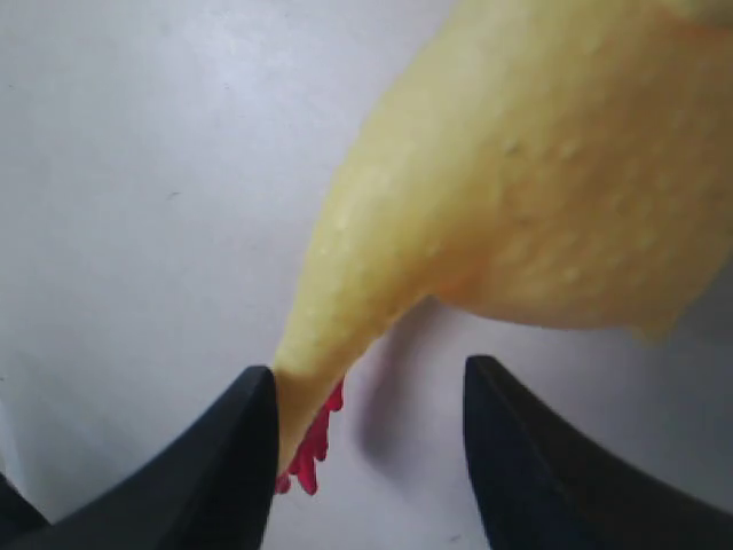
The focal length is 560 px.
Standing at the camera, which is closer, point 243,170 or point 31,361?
point 243,170

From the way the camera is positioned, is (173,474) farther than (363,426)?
No

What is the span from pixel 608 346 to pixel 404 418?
0.249 feet

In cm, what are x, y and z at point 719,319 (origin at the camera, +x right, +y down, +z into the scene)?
(9.4, 1.8, 15.0)

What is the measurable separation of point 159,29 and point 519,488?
0.758 feet

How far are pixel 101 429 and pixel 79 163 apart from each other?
0.139m

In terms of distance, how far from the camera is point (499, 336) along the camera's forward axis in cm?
18.1

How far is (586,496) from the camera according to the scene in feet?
0.227

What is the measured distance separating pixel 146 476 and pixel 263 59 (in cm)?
17.3

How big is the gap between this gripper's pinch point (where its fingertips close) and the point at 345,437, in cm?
10.7

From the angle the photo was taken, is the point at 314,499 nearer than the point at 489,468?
No

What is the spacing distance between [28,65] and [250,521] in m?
0.286

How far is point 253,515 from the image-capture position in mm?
99

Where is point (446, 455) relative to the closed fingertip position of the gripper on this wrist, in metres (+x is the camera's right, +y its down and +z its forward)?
(0.027, 0.037, 0.077)

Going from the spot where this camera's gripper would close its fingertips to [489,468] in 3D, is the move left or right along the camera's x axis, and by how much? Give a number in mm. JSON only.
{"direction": "right", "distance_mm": 21}

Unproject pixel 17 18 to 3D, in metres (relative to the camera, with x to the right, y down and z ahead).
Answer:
(-0.179, -0.120, 0.293)

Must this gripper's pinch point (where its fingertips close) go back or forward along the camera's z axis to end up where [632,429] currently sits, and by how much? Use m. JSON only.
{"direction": "forward", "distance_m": 0.045}

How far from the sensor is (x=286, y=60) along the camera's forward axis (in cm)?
21.1

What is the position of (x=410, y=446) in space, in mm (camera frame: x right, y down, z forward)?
(16, 70, 204)

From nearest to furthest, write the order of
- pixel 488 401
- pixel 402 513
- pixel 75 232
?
pixel 488 401
pixel 402 513
pixel 75 232

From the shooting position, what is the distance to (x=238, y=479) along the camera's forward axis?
0.091 meters

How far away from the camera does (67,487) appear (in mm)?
324

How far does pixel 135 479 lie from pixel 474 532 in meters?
0.152

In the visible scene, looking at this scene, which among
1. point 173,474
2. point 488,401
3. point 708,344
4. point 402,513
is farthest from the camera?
point 402,513

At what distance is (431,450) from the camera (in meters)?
0.200

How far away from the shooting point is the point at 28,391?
333mm

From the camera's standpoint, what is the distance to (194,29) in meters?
0.232
